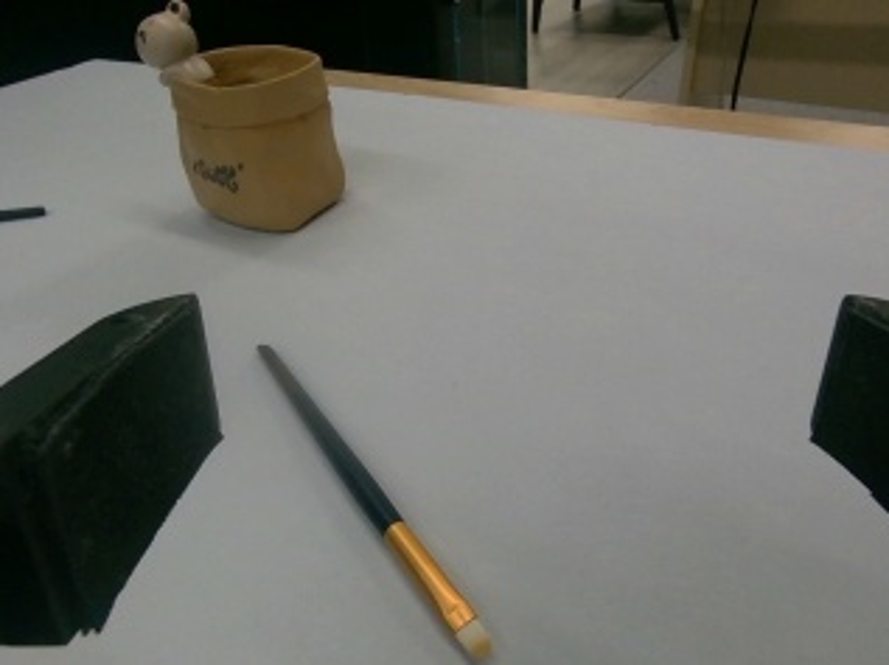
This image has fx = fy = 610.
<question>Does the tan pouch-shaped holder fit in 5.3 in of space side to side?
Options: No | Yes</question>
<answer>Yes</answer>
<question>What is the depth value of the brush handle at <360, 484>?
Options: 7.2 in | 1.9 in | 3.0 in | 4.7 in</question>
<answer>7.2 in</answer>
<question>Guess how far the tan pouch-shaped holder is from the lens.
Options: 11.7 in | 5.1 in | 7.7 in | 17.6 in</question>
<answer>11.7 in</answer>
